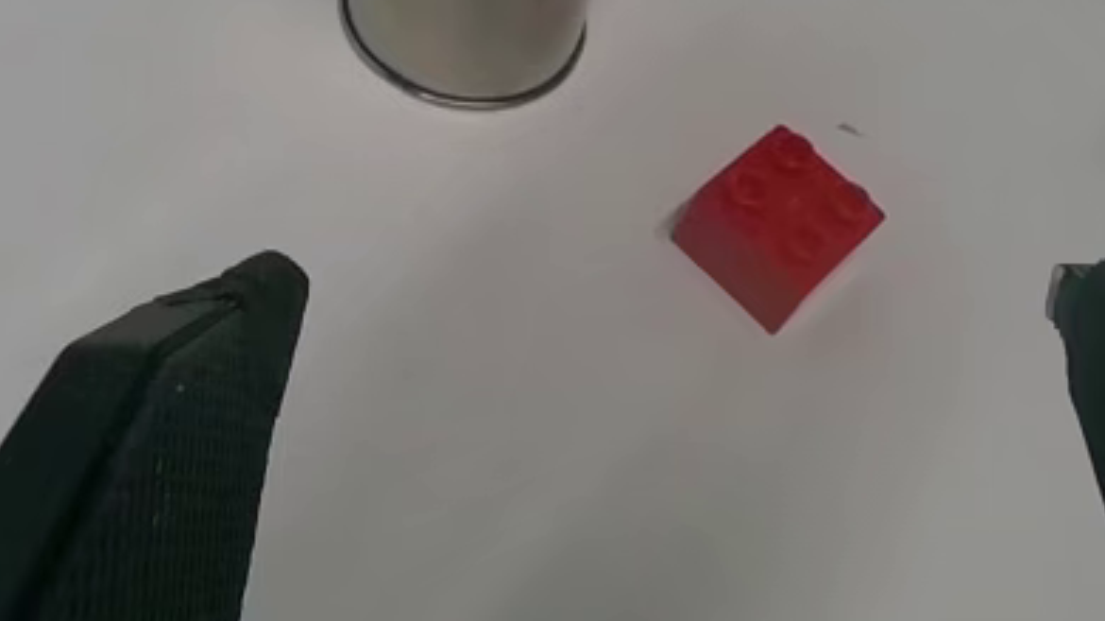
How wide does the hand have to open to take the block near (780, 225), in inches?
1.4 in
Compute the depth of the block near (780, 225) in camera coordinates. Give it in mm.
230 mm
